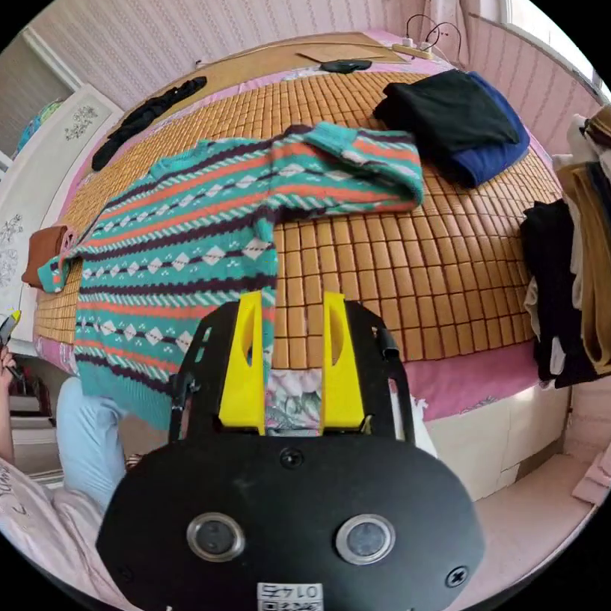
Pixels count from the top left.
Prompt: Between the surface at (411, 232) and the surface at (173, 286), which is at greater depth?
Response: surface at (173, 286)

Prompt: The surface at (190, 306) vs the surface at (137, 256), which is nearer the lens?
Response: surface at (190, 306)

Prompt: What's the depth of the surface at (119, 357) in this frame (centimetres)? Leave out the unit.
Response: 33.0

Prompt: Depth of the surface at (356, 244) from the viewer (centimetres)? Leave out the unit.
Response: 30.7

Prompt: Give me the range from the camera to the surface at (333, 218). I need it in centimetres. Leave out the unit.
Response: 32.3

Prompt: Checking: how far is the surface at (190, 306) from the surface at (119, 357) (centimetres)? Leave out the unit.
Response: 22.4

